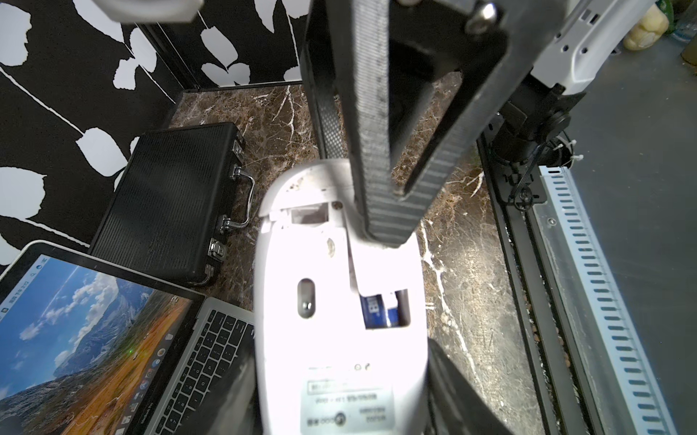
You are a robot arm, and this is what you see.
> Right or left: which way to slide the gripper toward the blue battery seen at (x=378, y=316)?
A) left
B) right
B) right
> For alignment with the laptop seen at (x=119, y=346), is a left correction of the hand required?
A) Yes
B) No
A) Yes
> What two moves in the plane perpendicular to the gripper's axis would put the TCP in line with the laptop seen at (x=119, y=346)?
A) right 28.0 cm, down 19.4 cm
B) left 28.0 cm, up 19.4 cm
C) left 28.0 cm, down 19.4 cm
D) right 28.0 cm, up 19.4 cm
C) left 28.0 cm, down 19.4 cm
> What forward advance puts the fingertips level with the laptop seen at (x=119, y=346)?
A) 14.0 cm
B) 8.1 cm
A) 14.0 cm
